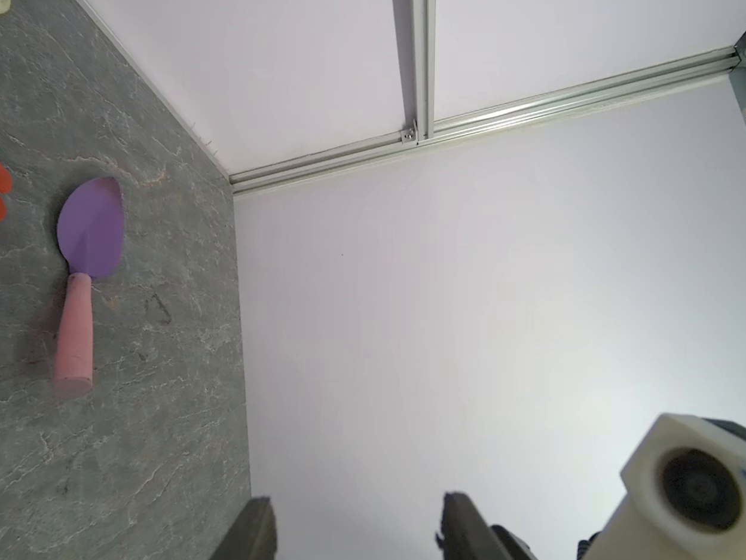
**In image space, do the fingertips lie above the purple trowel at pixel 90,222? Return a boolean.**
False

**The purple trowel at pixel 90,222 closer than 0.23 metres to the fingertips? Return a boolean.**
False

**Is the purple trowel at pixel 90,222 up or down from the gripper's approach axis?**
Down

